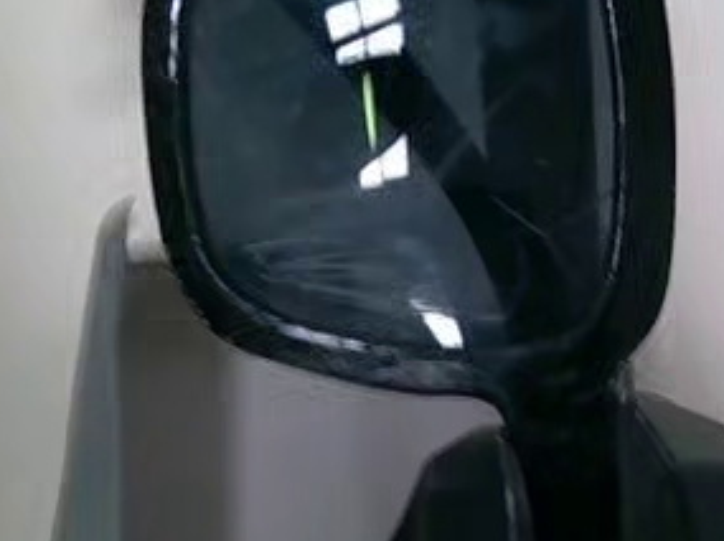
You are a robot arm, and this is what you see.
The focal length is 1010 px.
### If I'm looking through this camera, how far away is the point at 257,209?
about 110 millimeters

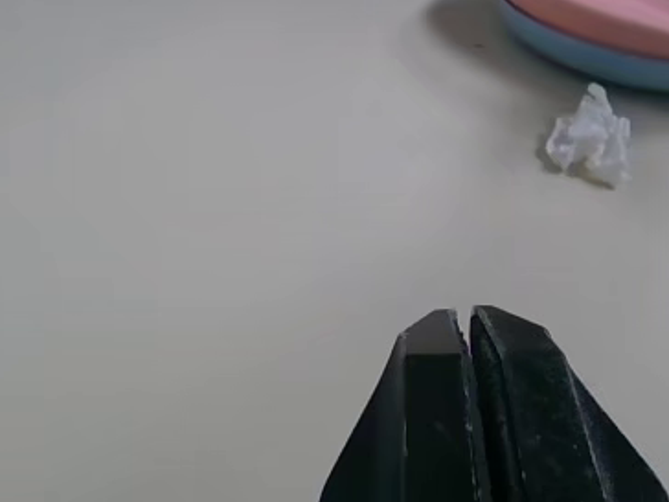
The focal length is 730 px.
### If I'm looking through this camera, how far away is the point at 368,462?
about 67 millimeters

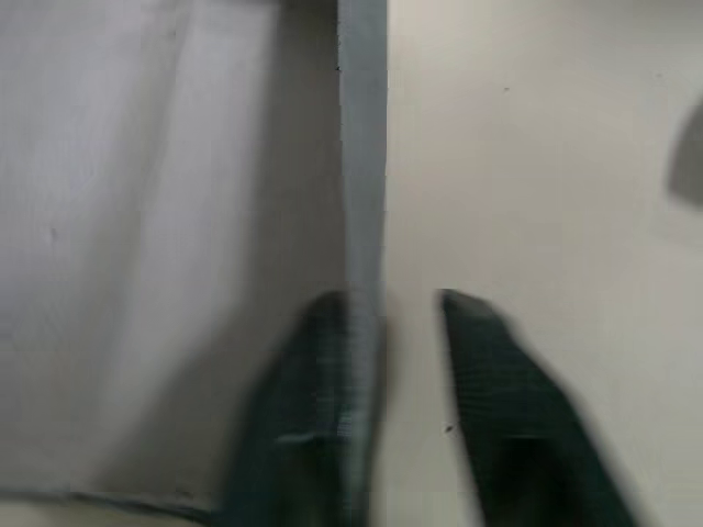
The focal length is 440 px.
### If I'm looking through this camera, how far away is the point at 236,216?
about 121 millimeters

